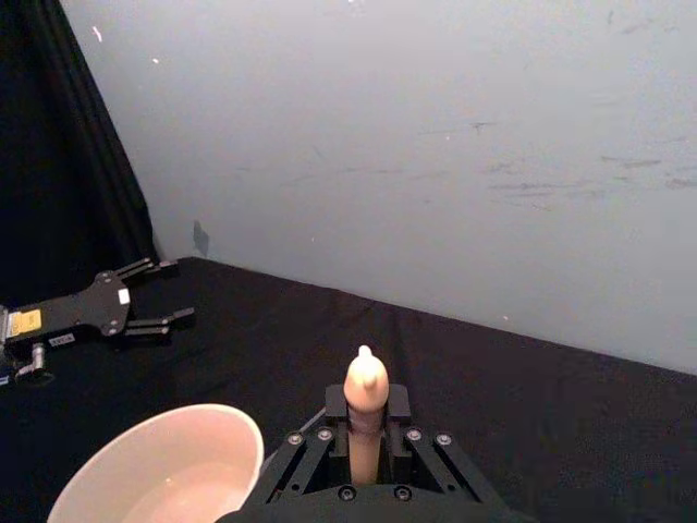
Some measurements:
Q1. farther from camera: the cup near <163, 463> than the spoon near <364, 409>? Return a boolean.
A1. True

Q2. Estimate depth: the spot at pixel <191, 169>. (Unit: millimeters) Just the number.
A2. 777

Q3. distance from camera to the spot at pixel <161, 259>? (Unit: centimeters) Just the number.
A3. 104.1

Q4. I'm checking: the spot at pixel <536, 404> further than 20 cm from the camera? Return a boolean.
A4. True

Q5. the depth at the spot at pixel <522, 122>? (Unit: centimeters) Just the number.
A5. 37.6

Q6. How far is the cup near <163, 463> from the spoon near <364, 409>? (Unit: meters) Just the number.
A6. 0.247

